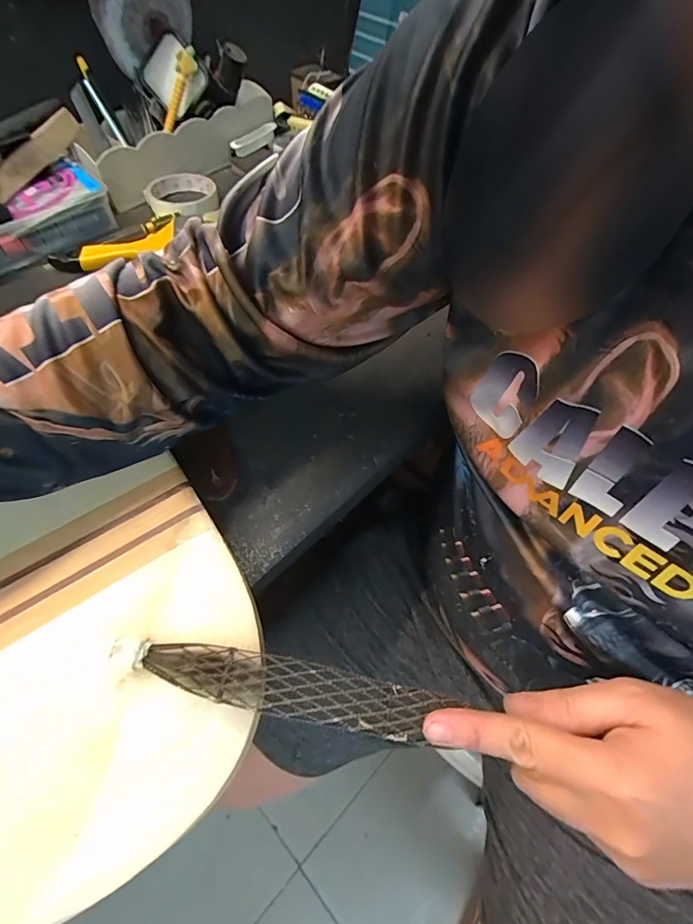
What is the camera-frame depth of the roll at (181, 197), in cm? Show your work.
Edges: (143, 195), (218, 195)
Physical size across the view ≈ 9.4 cm
Size in the image = 218 − 143 = 75 px
Focal length ≈ 410 px
Distance = focal length × physical size ÷ size in the image = 410 × 9.4 ÷ 75 = 51.4 cm
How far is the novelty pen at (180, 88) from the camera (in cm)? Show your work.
Edges: (190, 46), (172, 132)
Physical size across the view ≈ 10.6 cm
Size in the image = √((190 − 172)² + (132 − 46)²) = 88 px
Distance = focal length × physical size ÷ size in the image = 410 × 10.6 ÷ 88 = 49.4 cm
